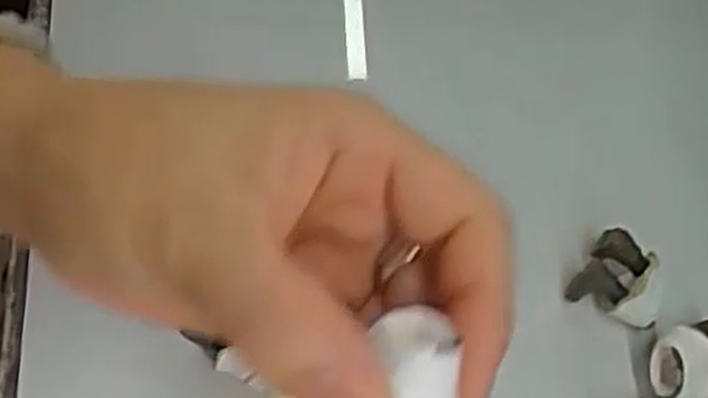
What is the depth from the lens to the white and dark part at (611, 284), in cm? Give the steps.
Edge pixels: (565, 285), (654, 323)
Real size across the line of sight ≈ 3.1 cm
Size in pixels = √((654 - 565)² + (323 - 285)²) = 97 px
Focal length ≈ 930 px
Distance from the camera = focal length × real size / size in pixels = 930 × 3.1 / 97 = 29.7 cm
